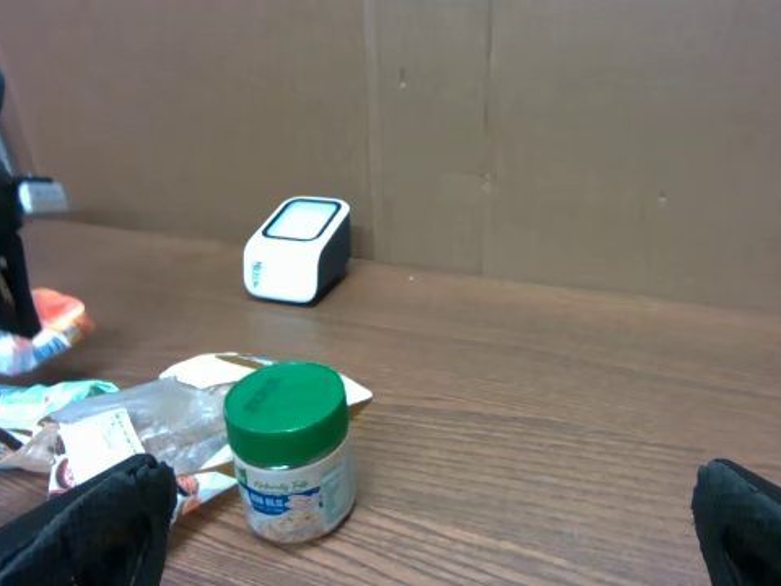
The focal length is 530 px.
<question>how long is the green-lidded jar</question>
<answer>100 mm</answer>
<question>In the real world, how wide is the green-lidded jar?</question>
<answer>60 mm</answer>
